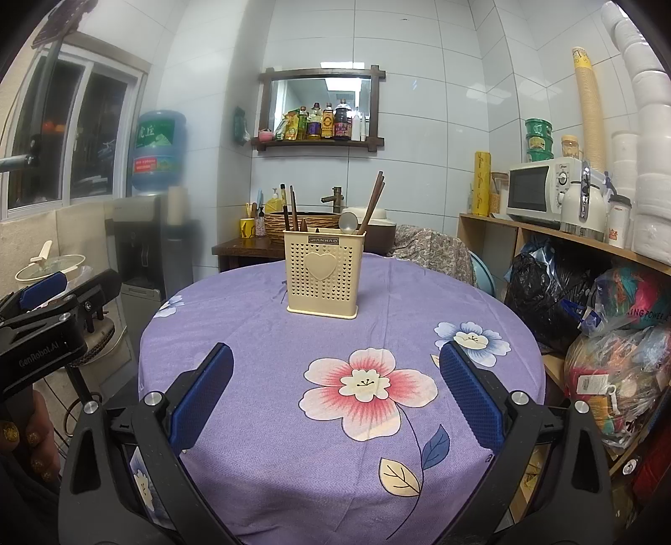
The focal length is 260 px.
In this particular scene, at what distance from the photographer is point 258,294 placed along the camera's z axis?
54.8 centimetres

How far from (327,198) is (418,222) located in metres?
0.55

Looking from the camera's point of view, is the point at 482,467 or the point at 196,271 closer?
the point at 482,467

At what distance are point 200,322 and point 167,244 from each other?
76.7 centimetres

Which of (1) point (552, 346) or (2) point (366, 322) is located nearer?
(2) point (366, 322)

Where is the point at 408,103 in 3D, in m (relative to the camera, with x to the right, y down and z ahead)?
(0.432, -0.994, 1.263)

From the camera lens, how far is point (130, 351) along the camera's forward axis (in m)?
1.01

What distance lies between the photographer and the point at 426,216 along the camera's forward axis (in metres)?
1.43

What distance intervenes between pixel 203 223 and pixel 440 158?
1.35m

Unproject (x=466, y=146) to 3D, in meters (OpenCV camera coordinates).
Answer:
(0.791, -0.757, 1.295)

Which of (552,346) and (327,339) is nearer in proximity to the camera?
(327,339)

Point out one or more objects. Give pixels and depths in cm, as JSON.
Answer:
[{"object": "spoon", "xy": [347, 222], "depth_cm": 46.7}, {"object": "utensil holder", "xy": [323, 276], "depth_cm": 45.0}, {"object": "large pink flower", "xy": [368, 384], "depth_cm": 29.3}]

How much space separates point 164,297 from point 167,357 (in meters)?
0.86

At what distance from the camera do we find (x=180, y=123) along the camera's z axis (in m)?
0.90

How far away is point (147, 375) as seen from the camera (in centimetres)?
25.1

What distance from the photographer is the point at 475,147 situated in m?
1.29

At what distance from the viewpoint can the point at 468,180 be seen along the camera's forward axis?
4.430 feet

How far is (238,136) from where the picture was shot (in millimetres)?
1123
